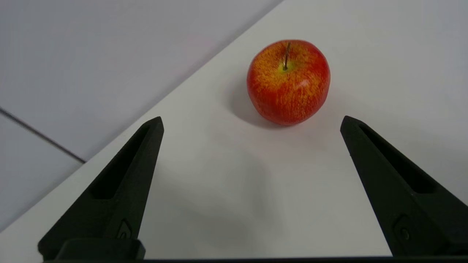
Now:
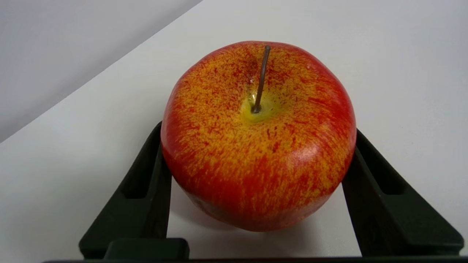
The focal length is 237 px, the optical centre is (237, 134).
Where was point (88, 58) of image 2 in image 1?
[204, 49]
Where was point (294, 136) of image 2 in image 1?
[296, 75]
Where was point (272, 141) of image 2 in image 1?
[288, 77]
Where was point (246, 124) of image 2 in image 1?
[279, 72]
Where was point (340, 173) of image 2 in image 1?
[315, 89]
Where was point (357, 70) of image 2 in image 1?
[369, 53]
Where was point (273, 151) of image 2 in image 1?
[288, 80]
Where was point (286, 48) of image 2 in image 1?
[299, 42]
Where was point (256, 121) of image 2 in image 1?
[284, 72]
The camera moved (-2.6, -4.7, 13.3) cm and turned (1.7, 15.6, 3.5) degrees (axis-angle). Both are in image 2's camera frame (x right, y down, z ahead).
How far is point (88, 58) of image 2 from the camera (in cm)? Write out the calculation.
Same point in image 1: (204, 49)
Lens distortion: small
With the camera's turn undone = (204, 49) rotated by (-1.7, -15.6, -3.5) degrees = (129, 55)
Parallax in x = 129 - 88 = 41 px
Pixels from centre = 129 - 237 = -108 px
Depth = (focal length * move right - pixels from centre * move ahead) / parallax = (237 * (-2.6) - (-108) * 13.3) / 41 = (-616.2 - (-1436.4)) / 41 = 820.2 / 41 = 20.0 cm
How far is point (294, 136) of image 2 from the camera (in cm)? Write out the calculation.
Same point in image 1: (296, 75)
Lens distortion: small
With the camera's turn undone = (296, 75) rotated by (-1.7, -15.6, -3.5) degrees = (227, 83)
Parallax in x = 227 - 294 = -67 px
Pixels from centre = 227 - 237 = -10 px
Depth = (focal length * move right - pixels from centre * move ahead) / parallax = (237 * (-2.6) - (-10) * 13.3) / (-67) = (-616.2 - (-133)) / (-67) = -483.2 / (-67) = 7.2 cm
